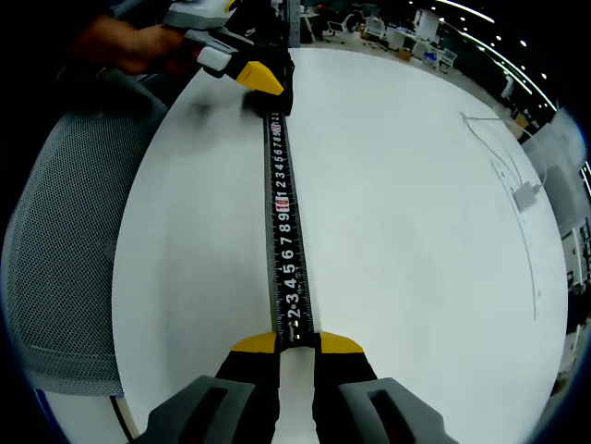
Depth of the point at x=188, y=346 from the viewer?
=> 117 mm or so.
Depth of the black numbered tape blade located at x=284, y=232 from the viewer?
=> 129 mm or so.
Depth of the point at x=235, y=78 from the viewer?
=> 145 mm or so.
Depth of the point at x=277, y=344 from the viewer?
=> 89 mm or so.
